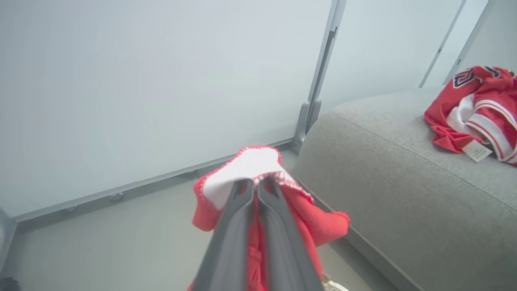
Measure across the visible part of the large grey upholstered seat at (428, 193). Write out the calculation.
Actual span ≈ 29.9 cm
Opposite edges: (363, 256), (468, 156)
Span in pixels = √((468 - 363)² + (256 - 156)²) = 145 px
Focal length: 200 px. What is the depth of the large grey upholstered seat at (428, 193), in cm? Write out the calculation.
Depth = focal length × actual span / span in pixels = 200 × 29.9 / 145 = 41.2 cm
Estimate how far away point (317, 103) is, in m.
0.84
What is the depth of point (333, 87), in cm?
86.0
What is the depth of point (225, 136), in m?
0.66
